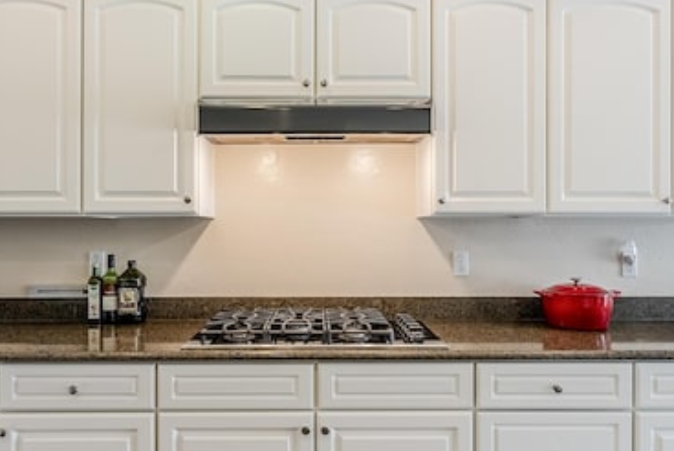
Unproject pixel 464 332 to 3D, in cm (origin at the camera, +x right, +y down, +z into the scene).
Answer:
(47, 40, 266)

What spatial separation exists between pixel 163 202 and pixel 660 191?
1848mm

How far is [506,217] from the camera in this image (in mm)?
2953

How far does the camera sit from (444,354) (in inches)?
90.9

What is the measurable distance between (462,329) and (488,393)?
1.51ft

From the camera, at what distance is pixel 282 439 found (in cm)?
229

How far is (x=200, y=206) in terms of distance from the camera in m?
2.73

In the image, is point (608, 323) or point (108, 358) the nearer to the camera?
point (108, 358)

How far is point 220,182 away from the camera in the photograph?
3.02 metres

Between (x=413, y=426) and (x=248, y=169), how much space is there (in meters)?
1.30

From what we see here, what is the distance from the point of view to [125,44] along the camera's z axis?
264 centimetres

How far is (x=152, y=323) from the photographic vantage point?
287cm

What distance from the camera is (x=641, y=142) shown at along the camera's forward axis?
2700 millimetres

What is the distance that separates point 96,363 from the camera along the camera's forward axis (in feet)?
7.44

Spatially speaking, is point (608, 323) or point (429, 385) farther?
point (608, 323)

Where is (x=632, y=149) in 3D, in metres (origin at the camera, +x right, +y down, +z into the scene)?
(1.10, -0.28, 2.70)

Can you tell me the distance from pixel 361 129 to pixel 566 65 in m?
0.83

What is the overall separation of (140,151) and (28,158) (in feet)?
1.36

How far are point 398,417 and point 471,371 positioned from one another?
28 centimetres

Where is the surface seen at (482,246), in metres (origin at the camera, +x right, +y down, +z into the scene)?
(0.62, 0.09, 3.04)

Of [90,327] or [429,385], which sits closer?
[429,385]
